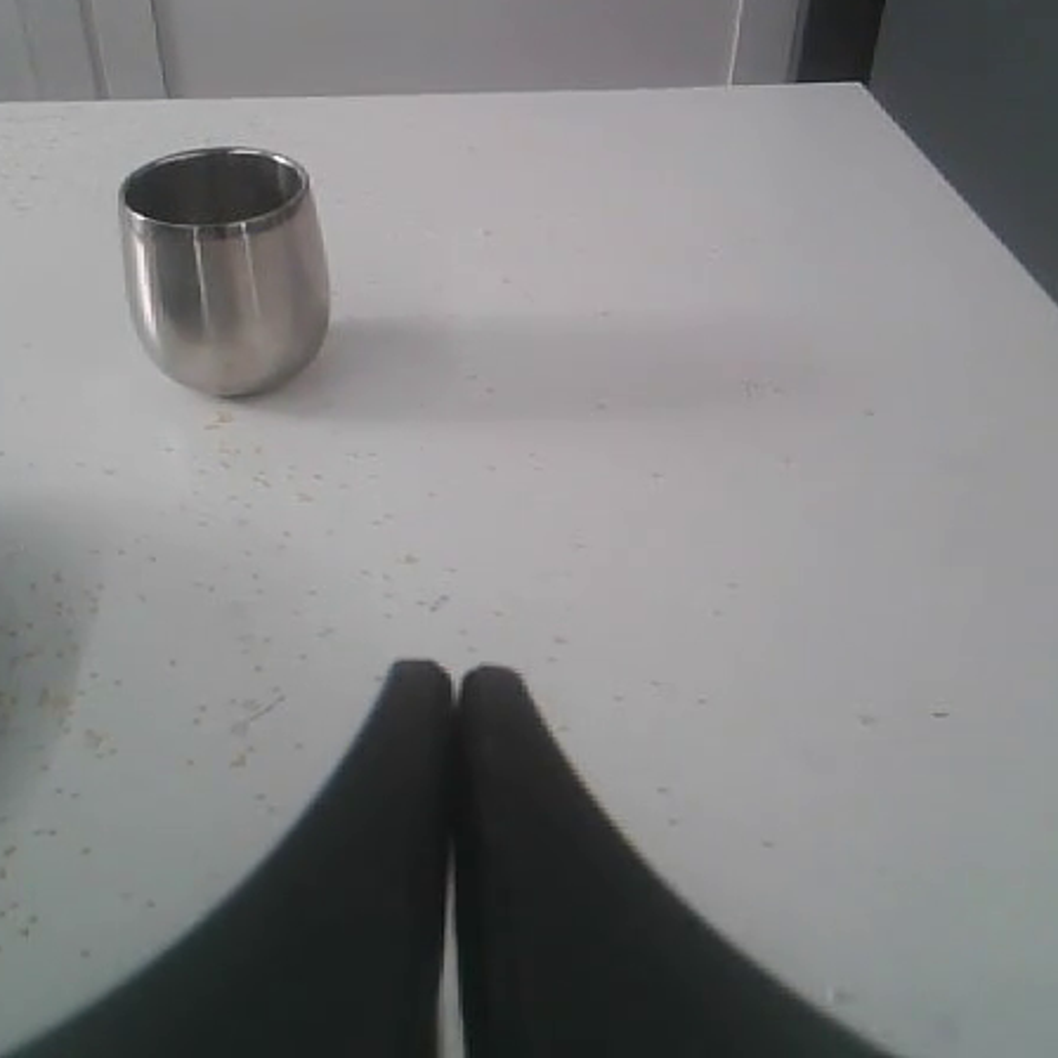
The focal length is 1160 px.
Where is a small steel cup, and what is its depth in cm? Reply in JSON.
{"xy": [225, 256], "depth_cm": 40.0}
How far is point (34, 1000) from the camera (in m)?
0.260
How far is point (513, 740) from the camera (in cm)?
9.9
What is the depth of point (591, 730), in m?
0.315
